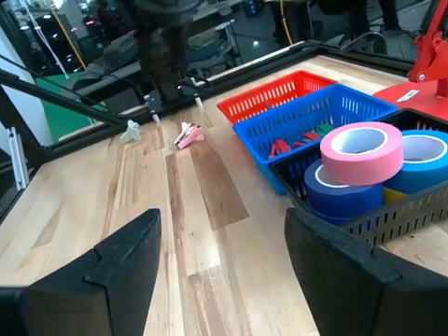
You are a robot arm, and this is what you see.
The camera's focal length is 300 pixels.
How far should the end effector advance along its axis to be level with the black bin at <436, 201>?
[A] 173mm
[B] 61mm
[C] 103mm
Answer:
C
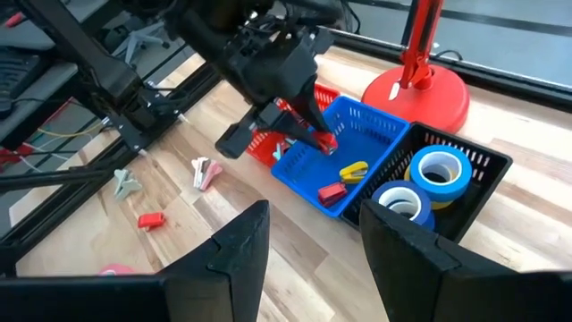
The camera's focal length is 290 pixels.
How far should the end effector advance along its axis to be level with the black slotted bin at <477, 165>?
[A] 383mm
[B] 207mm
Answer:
B
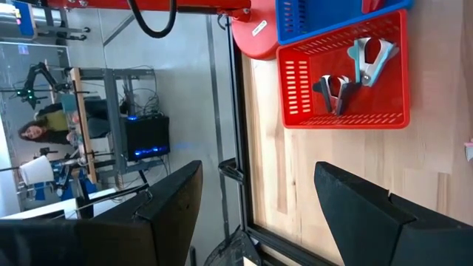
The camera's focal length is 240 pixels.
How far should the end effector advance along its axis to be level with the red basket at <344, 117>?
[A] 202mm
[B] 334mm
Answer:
A
